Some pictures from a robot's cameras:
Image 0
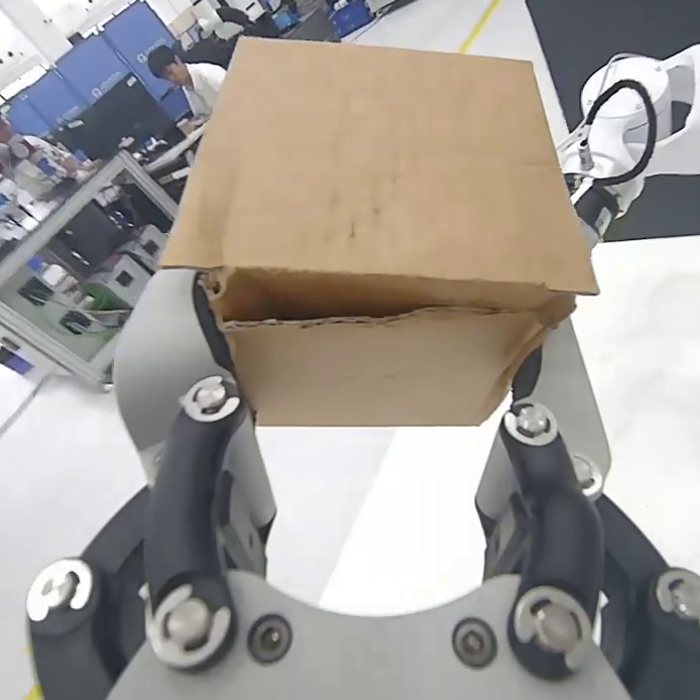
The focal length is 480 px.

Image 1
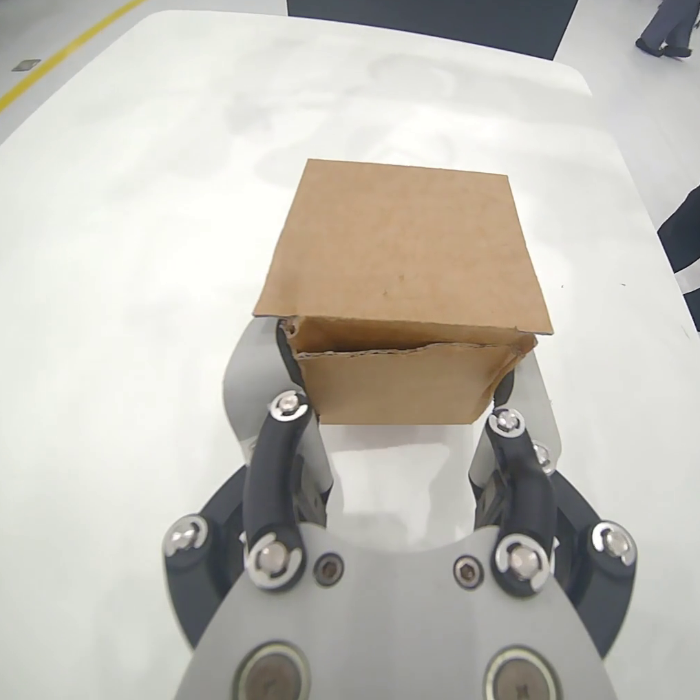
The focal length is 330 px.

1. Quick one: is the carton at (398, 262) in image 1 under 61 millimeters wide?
no
